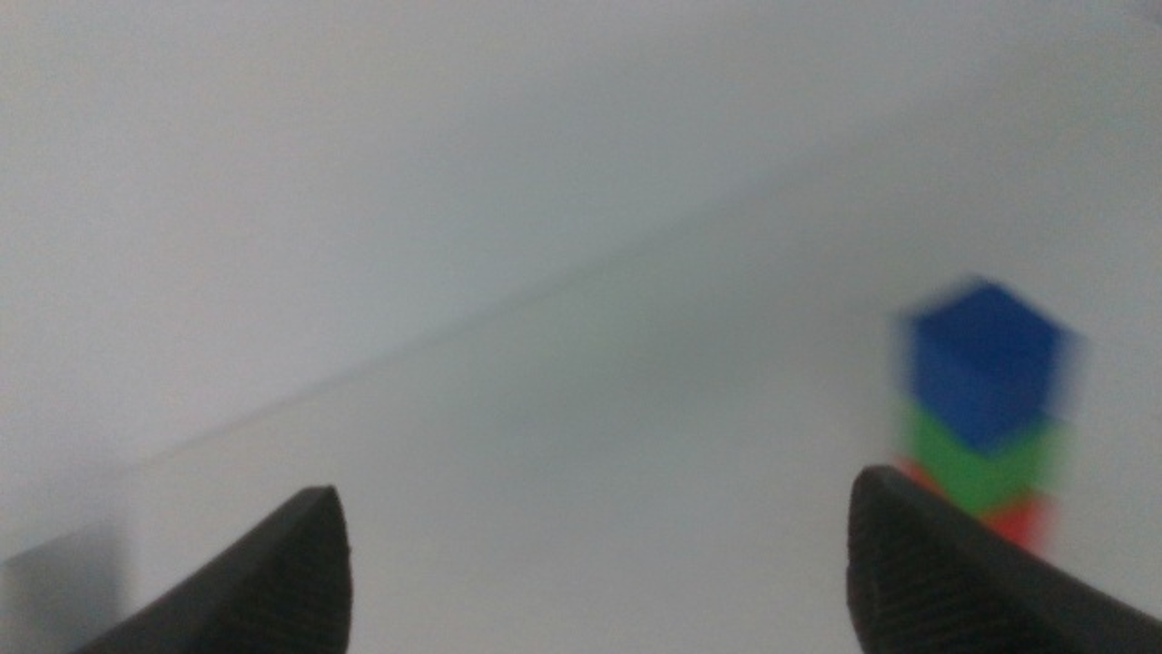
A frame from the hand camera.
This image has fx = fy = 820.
Q: What is the distance between the camera and the blue cube? Use a full sentence.
A: Seen from the camera, the blue cube lies at a depth of 0.353 m.
Q: In this image, is the blue cube narrower than 0.03 m?
A: No
